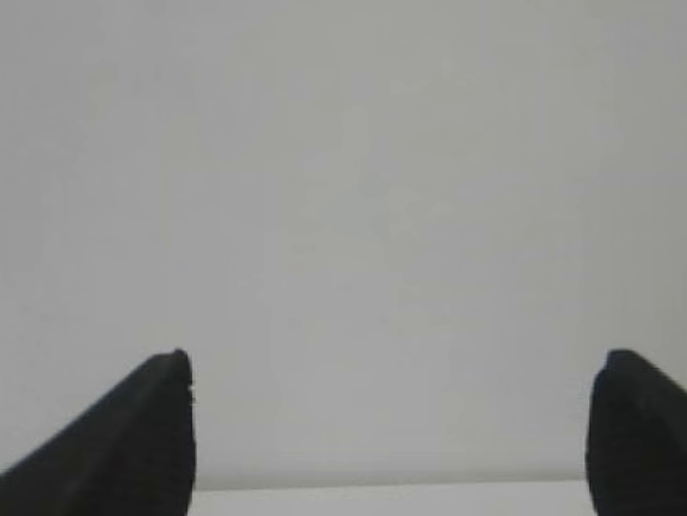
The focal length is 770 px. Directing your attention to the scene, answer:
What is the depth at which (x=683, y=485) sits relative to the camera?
86 mm

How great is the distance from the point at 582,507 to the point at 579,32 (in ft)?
1.331

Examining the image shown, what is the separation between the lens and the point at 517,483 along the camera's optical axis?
2.328 feet

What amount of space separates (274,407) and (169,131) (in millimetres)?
262

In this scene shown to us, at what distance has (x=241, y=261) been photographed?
25.40 inches

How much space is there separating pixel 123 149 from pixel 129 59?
7.0cm

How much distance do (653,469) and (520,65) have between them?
514 mm

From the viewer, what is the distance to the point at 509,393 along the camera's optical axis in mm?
689

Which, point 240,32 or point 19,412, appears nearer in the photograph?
point 240,32

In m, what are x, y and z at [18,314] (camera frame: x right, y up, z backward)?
(-0.271, -0.047, -0.675)

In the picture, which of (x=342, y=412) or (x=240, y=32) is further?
(x=342, y=412)

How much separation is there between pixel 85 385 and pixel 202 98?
28.3 cm

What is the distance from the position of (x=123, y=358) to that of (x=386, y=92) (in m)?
0.325

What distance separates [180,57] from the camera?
57.9 centimetres

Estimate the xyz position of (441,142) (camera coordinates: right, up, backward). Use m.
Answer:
(0.077, 0.090, -0.597)

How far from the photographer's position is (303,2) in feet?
1.832

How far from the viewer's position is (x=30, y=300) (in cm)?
66.8

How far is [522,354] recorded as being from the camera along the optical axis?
670 mm

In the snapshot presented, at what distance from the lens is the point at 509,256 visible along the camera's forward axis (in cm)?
63.3

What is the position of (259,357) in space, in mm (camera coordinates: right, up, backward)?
(-73, -86, -682)
